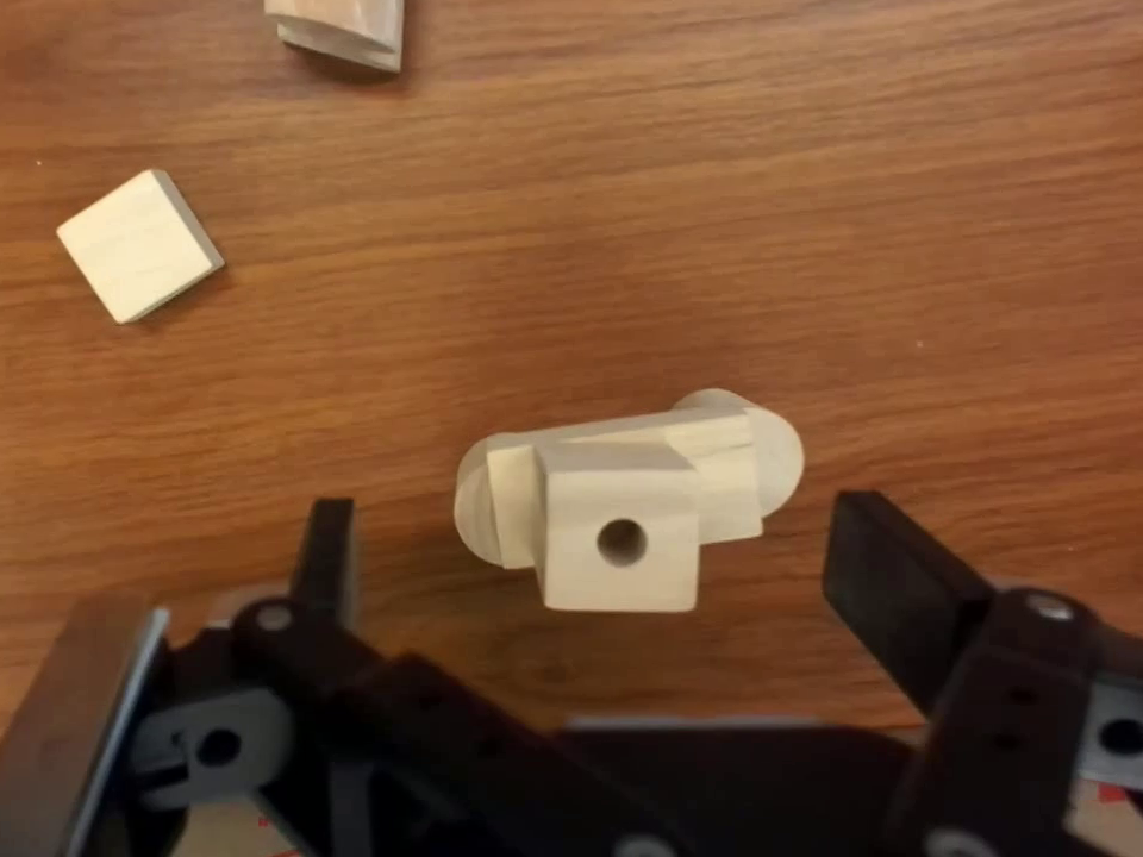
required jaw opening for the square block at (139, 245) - 3.3 centimetres
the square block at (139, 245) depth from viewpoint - 22.8 centimetres
